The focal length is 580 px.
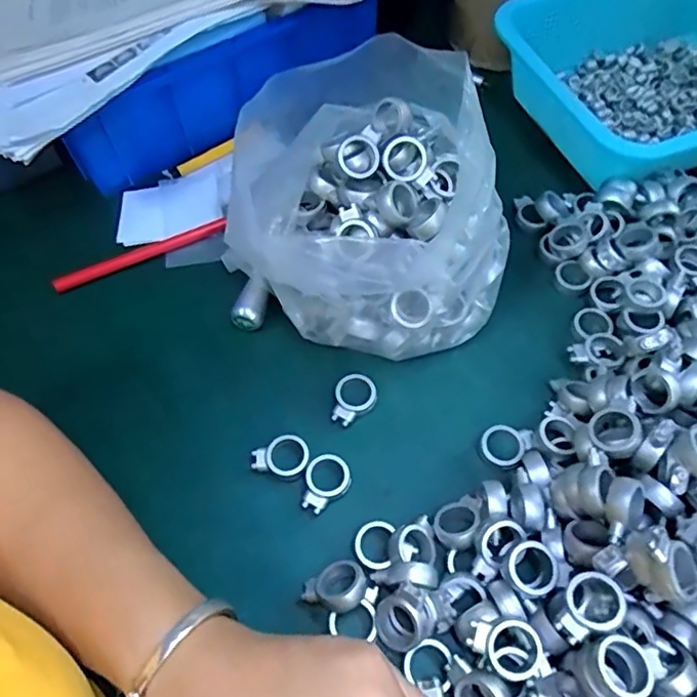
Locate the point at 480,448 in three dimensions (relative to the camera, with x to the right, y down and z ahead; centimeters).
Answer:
(8.0, 6.0, 34.9)

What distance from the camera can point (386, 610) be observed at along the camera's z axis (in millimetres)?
298

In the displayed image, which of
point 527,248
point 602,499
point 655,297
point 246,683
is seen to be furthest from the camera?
point 527,248

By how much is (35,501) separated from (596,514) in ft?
0.881

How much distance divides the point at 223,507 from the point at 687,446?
0.254 meters

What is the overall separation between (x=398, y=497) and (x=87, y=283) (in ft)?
0.901

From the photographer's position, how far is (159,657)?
0.213 metres

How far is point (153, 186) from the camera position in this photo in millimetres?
467

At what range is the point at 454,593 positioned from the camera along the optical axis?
306 millimetres

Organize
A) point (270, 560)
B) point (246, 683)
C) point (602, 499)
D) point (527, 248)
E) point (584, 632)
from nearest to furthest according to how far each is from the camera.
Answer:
point (246, 683) → point (584, 632) → point (602, 499) → point (270, 560) → point (527, 248)

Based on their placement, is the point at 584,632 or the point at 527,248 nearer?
the point at 584,632

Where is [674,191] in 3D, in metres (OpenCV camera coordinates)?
(0.227, -0.109, 0.402)

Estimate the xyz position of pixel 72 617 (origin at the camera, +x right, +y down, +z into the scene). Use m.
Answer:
(-0.110, 0.107, 0.230)

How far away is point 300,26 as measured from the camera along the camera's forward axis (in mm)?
445

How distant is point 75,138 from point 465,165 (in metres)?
0.323

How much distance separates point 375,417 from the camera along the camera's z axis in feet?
1.198

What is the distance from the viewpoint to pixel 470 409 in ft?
1.192

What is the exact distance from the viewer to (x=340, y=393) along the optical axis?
1.192 ft

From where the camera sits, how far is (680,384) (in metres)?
0.319

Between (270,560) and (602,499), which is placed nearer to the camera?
(602,499)

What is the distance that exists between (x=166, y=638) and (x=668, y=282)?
0.356 m

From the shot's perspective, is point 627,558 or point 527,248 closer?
point 627,558
